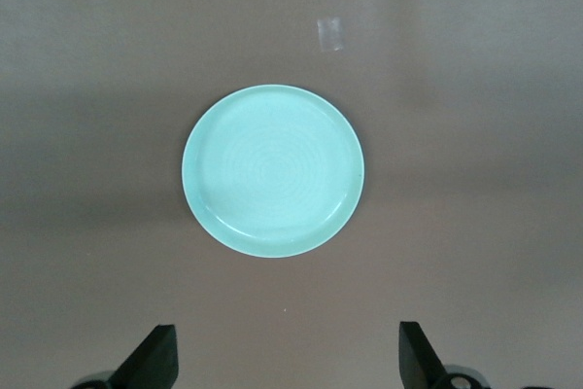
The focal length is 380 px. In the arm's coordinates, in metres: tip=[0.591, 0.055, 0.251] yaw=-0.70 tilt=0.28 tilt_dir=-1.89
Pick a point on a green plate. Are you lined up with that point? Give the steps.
Green plate: pixel (273, 168)
Where the gripper would land: (278, 167)
Gap right in the image ≈ -0.005 m
Gap up in the image ≈ 0.000 m
Image right, in the arm's axes = (cos(yaw), sin(yaw)) = (cos(-0.70), sin(-0.70)) = (0.765, -0.644)
Image up, in the arm's axes = (-sin(yaw), cos(yaw)) = (0.644, 0.765)
Move = gap right · image right + gap up · image up = -0.005 · (0.765, -0.644) + 0.000 · (0.644, 0.765) = (-0.004, 0.003) m
Goal = tip + move = (0.591, 0.055) + (-0.004, 0.003) = (0.587, 0.058) m
Length of the move = √((-0.004)² + 0.003²) = 0.005 m
Lined up (within 0.02 m)? 0.005 < 0.02, so yes
